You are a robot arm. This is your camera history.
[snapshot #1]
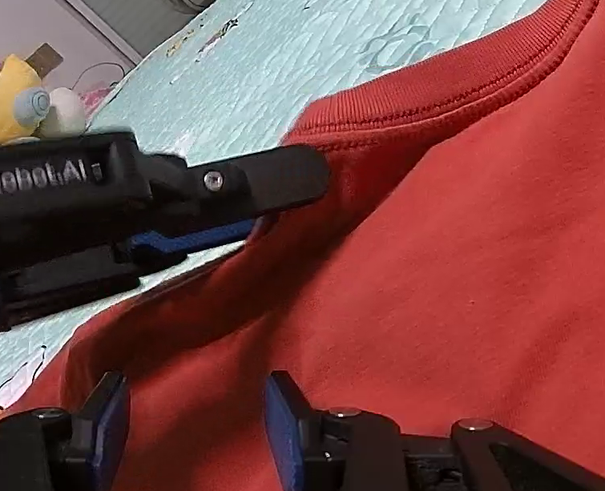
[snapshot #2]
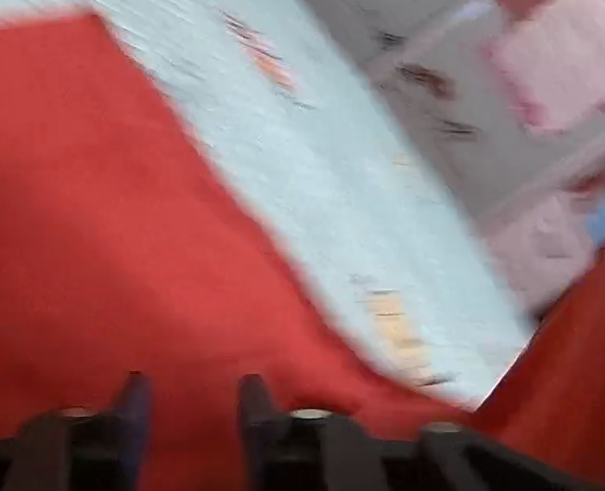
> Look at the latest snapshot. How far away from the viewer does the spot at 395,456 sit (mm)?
~88 millimetres
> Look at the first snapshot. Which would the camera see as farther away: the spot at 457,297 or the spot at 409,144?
The spot at 409,144
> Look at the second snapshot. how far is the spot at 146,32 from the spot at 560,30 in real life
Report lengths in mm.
~1965 millimetres
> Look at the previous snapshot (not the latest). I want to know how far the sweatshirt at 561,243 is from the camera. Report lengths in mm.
~123 millimetres
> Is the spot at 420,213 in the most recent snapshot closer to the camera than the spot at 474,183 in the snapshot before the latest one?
No
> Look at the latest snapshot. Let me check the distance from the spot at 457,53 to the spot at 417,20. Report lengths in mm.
~182 millimetres
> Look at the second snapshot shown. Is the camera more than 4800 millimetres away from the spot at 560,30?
No
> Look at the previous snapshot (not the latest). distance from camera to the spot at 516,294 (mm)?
~125 millimetres
